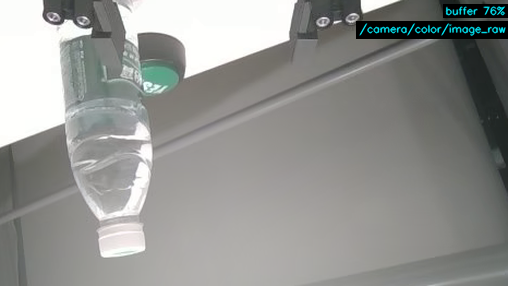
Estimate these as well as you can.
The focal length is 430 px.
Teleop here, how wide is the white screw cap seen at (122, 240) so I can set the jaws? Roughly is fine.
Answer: Around 3cm across.
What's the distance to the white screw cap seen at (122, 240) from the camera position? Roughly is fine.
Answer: The white screw cap seen at (122, 240) sits about 29cm away.
